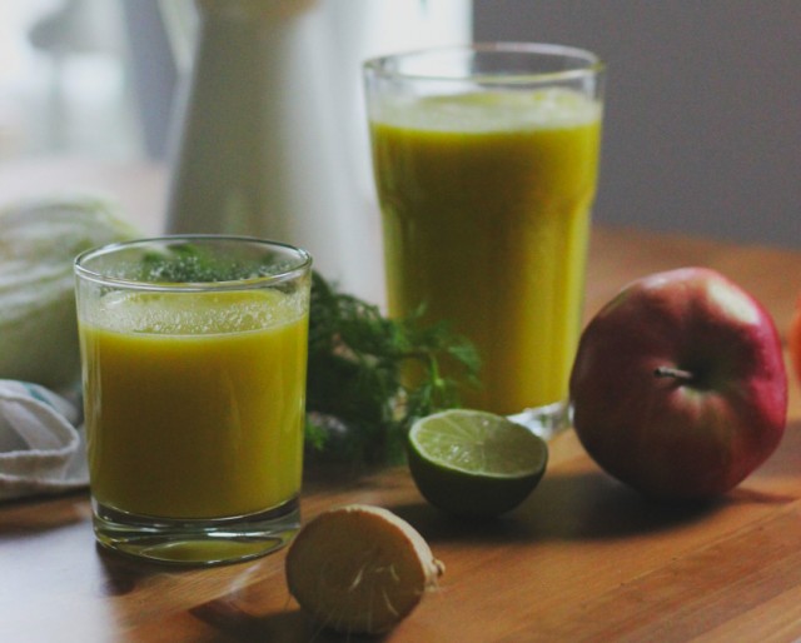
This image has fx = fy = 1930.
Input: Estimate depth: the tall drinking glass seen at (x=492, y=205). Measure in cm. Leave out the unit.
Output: 71.6
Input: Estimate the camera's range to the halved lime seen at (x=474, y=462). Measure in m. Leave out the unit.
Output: 0.638
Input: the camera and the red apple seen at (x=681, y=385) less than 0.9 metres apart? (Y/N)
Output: Y
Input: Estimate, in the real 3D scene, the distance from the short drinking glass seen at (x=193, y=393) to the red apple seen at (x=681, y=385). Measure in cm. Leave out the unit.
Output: 16.4
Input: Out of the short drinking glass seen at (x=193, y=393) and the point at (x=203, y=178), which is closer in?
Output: short drinking glass seen at (x=193, y=393)
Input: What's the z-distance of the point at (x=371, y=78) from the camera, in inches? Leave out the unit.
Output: 28.8
